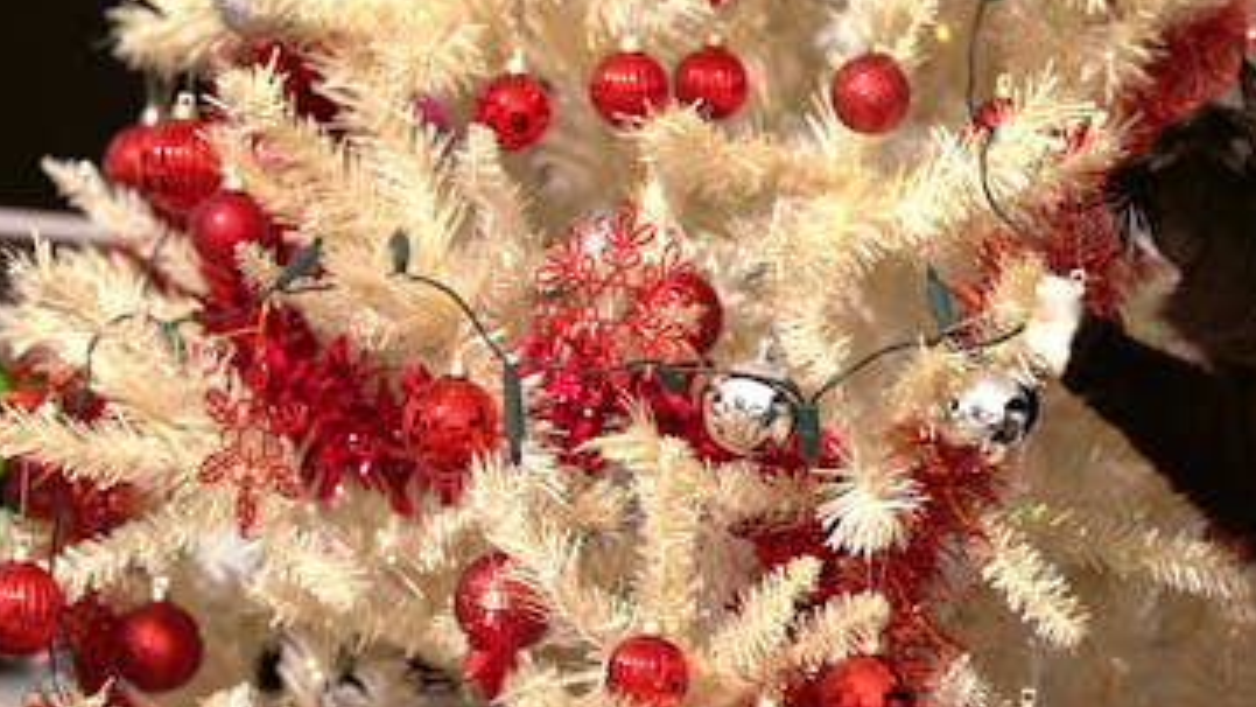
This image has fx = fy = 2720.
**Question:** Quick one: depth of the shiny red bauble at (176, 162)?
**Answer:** 154.5 centimetres.

